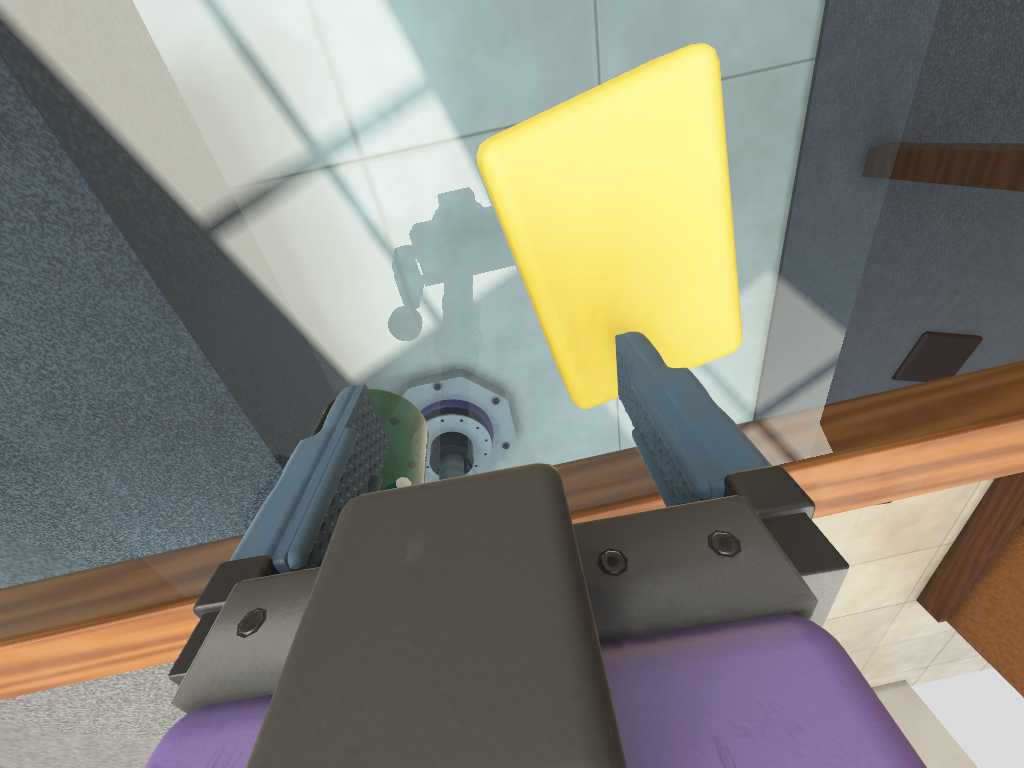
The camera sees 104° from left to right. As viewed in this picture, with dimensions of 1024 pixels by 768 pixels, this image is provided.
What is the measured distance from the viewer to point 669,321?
0.183m

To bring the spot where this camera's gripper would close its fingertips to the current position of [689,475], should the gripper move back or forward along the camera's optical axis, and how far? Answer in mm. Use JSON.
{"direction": "back", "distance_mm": 68}

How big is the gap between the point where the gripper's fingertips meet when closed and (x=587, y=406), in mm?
65

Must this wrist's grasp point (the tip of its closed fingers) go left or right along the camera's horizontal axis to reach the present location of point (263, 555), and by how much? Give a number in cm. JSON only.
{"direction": "left", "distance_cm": 4.9}

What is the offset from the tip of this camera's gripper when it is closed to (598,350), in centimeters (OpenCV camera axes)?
(4.7, -1.8, 2.9)

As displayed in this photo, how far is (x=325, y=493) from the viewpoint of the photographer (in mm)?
108

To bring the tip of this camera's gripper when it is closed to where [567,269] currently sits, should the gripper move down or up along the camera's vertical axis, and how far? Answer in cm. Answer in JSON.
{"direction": "up", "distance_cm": 4.9}

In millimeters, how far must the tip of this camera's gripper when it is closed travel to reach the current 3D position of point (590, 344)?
54

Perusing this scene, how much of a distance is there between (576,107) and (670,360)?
0.377 ft

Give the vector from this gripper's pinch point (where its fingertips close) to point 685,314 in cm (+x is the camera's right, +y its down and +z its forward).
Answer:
(8.5, -3.4, 2.4)

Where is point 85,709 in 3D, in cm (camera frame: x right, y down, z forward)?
(-102.7, 78.4, 96.7)

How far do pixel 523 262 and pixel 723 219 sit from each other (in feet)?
0.271

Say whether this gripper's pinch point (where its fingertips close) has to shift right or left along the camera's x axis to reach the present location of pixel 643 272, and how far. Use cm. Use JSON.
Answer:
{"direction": "right", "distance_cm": 6.2}

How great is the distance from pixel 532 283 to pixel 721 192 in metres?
0.081

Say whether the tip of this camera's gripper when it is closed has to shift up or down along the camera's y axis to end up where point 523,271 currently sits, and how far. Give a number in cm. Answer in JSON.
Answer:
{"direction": "up", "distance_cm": 4.9}

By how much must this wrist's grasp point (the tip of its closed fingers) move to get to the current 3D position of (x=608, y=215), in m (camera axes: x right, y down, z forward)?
(0.044, -0.068, -0.002)

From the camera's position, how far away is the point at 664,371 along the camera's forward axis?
12.1 centimetres

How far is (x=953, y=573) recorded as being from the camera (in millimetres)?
1917

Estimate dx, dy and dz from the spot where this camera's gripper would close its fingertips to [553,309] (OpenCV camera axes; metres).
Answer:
(0.024, -0.034, 0.016)

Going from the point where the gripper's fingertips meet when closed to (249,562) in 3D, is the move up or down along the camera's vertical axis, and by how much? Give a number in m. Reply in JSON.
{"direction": "down", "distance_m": 0.037}
